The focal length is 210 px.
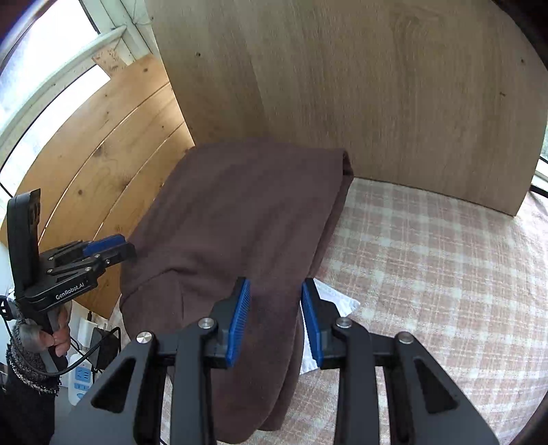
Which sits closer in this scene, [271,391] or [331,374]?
[271,391]

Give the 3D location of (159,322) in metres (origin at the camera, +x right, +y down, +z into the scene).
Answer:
(-0.103, 0.083, 0.155)

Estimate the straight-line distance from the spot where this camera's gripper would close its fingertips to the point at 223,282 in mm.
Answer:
51

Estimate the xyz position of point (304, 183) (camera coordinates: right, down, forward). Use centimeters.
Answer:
(2.6, -4.0, 17.9)

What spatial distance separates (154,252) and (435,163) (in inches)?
12.87

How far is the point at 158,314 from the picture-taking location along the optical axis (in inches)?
6.31

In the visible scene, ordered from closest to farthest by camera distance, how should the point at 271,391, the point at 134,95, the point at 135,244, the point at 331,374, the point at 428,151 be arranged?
1. the point at 271,391
2. the point at 331,374
3. the point at 428,151
4. the point at 135,244
5. the point at 134,95

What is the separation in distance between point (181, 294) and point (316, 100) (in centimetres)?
24.3

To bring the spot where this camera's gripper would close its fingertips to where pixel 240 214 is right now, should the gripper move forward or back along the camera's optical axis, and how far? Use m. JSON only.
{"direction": "forward", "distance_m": 0.054}

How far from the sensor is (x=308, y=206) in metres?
0.165

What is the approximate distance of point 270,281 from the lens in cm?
14.3

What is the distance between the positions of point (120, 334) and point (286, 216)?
1.011 feet

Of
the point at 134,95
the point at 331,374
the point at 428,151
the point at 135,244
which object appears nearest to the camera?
the point at 331,374

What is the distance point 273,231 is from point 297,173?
0.205 ft

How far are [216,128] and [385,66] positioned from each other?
25.2 cm

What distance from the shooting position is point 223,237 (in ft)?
0.585

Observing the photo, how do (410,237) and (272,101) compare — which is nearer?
(410,237)

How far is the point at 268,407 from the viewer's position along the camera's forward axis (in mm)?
99

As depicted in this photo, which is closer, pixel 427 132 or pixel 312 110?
pixel 427 132

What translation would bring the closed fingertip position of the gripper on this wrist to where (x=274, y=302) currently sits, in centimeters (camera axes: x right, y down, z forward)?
(-0.1, 1.2, 0.6)

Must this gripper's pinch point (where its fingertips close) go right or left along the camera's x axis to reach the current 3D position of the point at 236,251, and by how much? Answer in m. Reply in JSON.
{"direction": "left", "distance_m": 0.032}

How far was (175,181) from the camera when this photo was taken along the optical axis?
0.792 ft

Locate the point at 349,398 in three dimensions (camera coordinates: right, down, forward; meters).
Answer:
(0.020, 0.046, 0.041)

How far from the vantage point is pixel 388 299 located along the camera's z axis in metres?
0.169

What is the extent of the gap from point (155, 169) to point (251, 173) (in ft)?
0.736

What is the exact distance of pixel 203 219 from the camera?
7.67 inches

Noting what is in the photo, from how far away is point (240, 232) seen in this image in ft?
0.574
